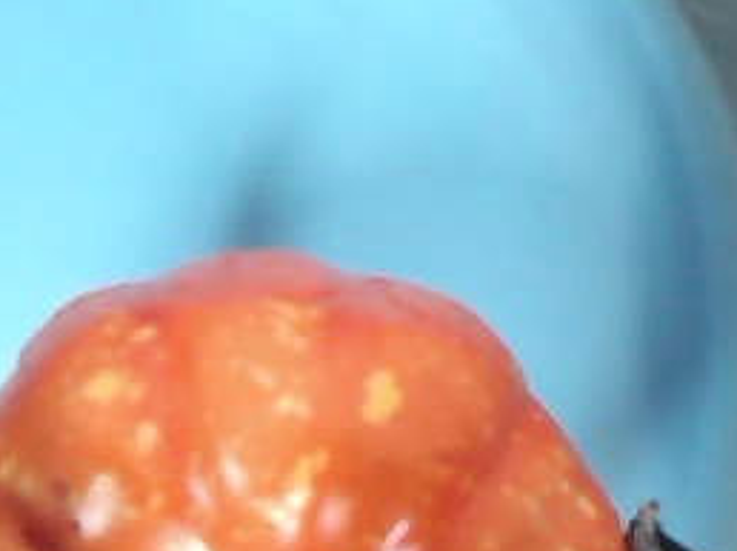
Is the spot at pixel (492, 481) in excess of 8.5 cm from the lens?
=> Yes.
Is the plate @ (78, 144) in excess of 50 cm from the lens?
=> No.
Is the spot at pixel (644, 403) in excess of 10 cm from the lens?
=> Yes.
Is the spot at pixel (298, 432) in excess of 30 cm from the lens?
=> No.
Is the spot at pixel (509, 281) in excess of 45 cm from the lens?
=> No.
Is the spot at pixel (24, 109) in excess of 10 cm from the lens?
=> Yes.
